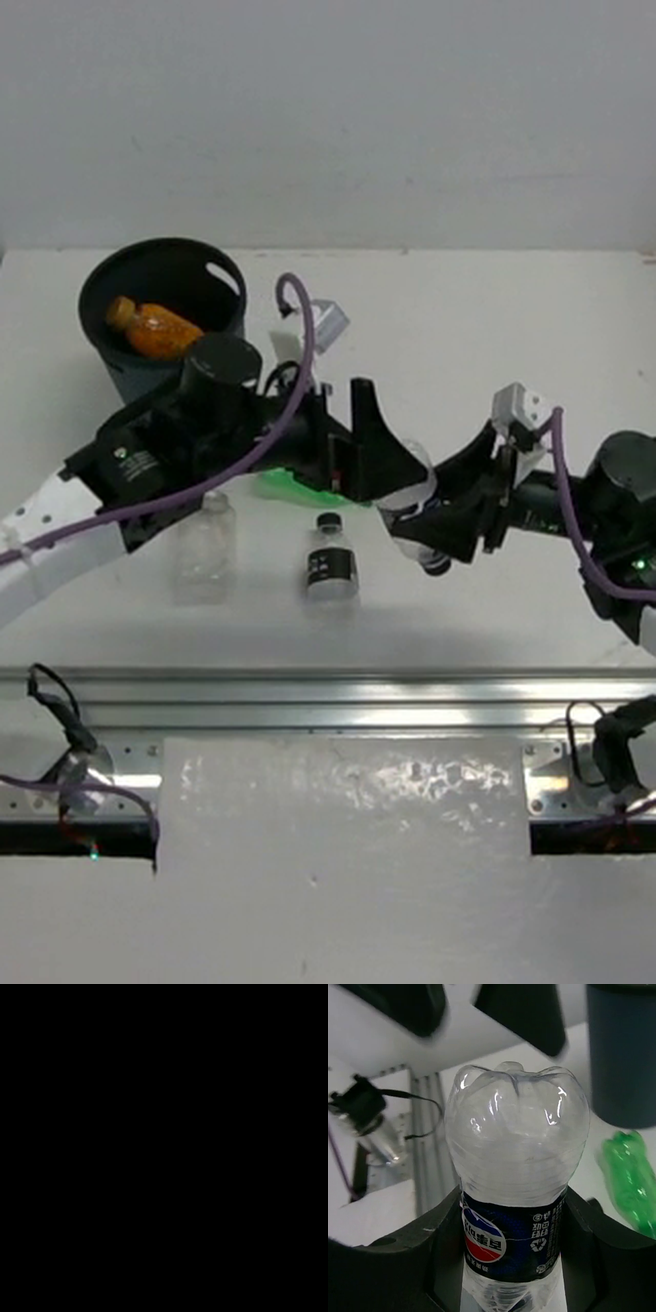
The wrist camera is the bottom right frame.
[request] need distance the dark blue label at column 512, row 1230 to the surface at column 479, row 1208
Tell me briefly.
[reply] I'd say 1.4 centimeters.
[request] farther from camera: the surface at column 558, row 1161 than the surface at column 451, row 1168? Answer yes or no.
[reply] no
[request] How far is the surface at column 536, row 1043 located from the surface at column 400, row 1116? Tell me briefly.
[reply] Estimated: 52.8 centimeters.
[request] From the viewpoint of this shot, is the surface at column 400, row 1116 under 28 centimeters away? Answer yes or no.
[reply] no
